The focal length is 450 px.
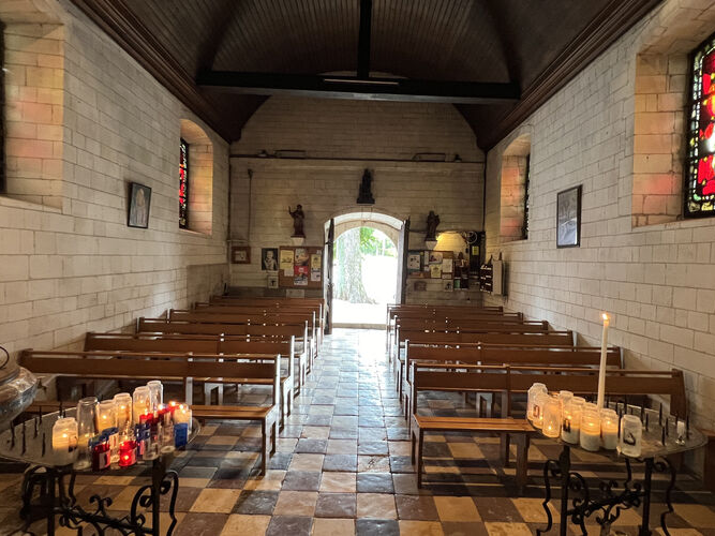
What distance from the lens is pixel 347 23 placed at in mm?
7758

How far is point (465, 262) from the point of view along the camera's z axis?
9.92m

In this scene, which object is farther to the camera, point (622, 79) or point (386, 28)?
point (386, 28)

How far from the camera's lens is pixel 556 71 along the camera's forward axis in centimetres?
575

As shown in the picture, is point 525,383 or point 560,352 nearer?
point 525,383

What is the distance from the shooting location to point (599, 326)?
475 cm

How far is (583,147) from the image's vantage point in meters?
5.28

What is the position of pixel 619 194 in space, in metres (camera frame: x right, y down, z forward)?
(2.58, -0.73, 4.50)

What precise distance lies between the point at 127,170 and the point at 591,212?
5327 mm

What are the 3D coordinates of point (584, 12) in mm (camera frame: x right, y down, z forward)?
(2396, -2695, 4796)

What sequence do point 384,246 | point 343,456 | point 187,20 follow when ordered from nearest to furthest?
point 343,456
point 187,20
point 384,246

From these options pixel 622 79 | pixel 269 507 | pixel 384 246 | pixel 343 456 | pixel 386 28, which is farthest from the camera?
pixel 384 246

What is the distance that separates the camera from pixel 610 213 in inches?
183

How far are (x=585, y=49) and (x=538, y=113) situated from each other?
68.9 inches

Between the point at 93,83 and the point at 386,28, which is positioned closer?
the point at 93,83

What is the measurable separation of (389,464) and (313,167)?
24.3 feet

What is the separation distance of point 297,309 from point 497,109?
4973mm

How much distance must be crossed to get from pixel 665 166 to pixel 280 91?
531 cm

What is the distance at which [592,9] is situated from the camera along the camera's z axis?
15.3 feet

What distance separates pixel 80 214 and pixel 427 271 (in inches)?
273

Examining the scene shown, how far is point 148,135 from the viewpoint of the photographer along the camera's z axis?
230 inches

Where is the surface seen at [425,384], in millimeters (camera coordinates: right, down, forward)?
(558, 962, 3760)

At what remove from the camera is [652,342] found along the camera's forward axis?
398 centimetres
